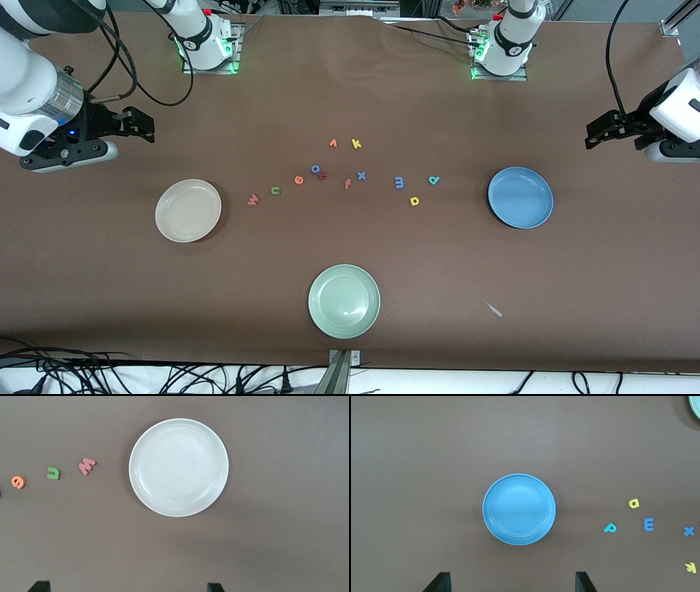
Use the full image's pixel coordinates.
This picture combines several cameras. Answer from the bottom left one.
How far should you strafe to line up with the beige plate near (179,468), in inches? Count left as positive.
-3.1

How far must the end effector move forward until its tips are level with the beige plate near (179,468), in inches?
15.5

